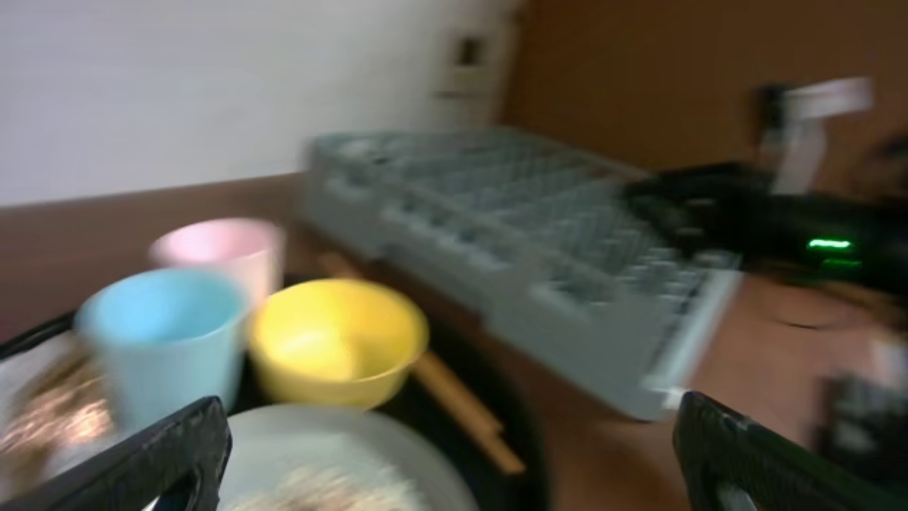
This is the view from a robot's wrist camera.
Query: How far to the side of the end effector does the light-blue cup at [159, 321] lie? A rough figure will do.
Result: Left by 19 cm.
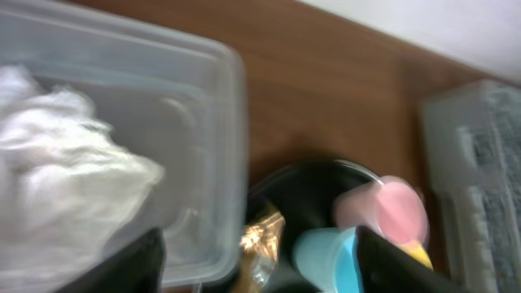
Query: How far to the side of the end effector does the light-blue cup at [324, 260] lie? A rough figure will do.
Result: Right by 6 cm.
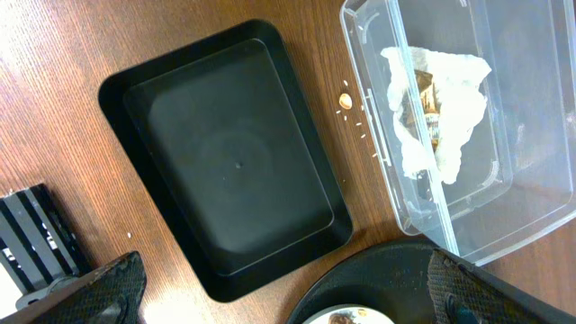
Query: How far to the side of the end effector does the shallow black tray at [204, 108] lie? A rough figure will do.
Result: Left by 9 cm.
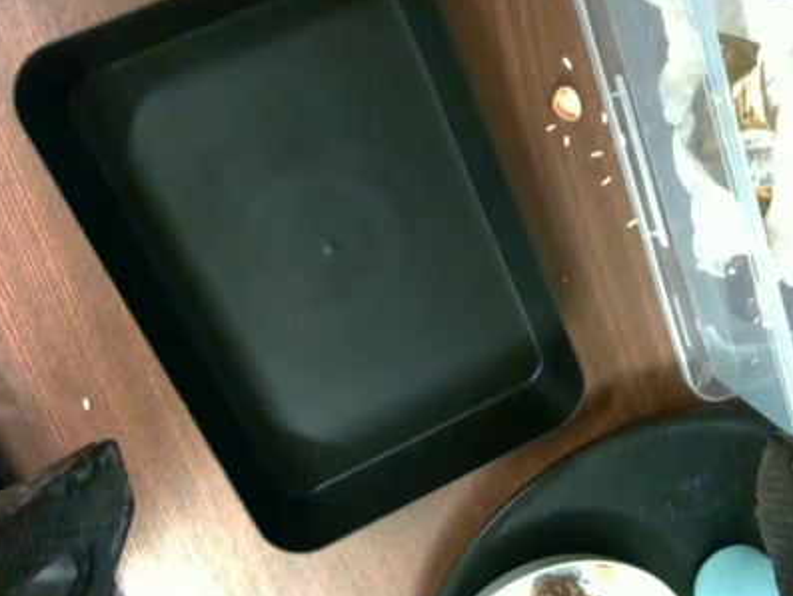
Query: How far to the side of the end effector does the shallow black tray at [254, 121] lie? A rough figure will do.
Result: Left by 10 cm.
